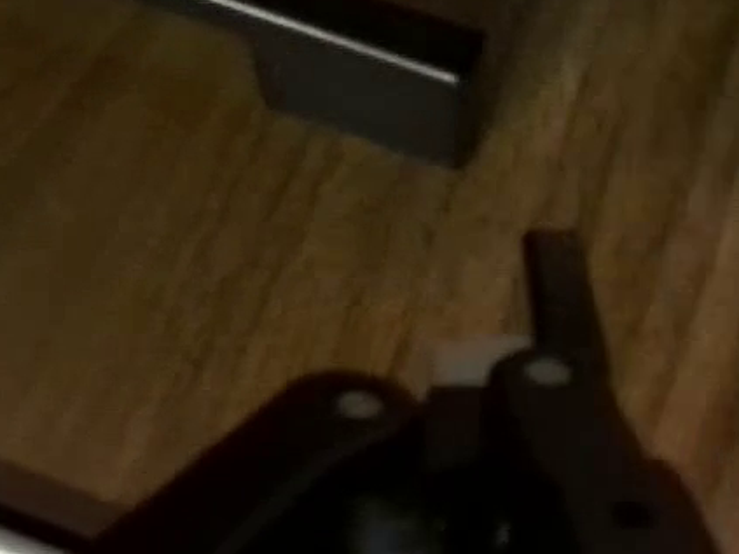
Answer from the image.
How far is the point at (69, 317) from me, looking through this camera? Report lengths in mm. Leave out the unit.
201
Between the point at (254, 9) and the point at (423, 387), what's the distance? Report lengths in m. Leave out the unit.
0.062
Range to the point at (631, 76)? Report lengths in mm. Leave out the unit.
208
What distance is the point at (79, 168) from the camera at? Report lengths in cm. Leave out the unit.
20.7
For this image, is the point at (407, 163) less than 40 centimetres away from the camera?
yes
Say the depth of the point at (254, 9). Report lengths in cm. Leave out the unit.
17.5
